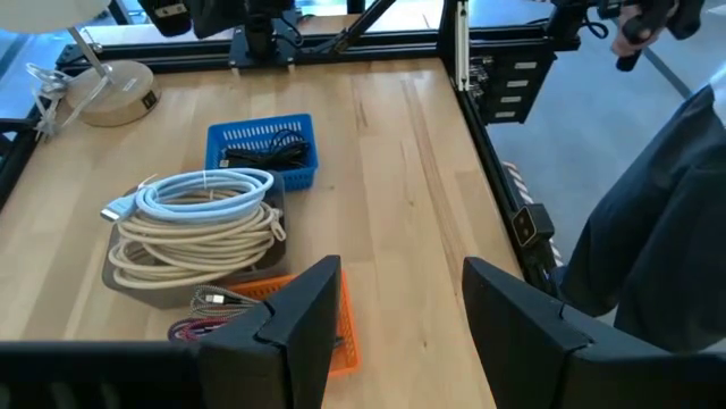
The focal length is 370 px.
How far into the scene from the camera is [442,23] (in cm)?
70.2

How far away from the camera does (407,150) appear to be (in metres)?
0.602

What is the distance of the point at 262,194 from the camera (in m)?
0.394

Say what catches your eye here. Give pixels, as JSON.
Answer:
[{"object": "light blue coiled cable", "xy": [204, 194]}, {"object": "black charger cable", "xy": [262, 158]}]

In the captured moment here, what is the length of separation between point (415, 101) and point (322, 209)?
0.285 meters

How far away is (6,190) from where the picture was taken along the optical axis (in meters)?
0.535

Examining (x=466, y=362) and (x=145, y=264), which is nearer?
(x=145, y=264)

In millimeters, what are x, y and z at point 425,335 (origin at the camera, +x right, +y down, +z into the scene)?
(71, 151, 435)

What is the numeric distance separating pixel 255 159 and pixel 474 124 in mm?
371

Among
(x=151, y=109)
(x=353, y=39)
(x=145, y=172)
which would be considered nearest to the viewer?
(x=145, y=172)

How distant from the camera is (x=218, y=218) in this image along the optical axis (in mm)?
359

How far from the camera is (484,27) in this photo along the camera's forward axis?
773mm

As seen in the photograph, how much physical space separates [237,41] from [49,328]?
0.568 m

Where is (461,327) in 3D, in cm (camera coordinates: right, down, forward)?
(11.4, 14.4, 44.1)

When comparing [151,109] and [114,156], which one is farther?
[151,109]

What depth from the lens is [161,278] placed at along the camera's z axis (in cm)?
36.3

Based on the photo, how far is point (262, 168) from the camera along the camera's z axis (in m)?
0.547

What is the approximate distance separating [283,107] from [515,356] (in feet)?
2.110
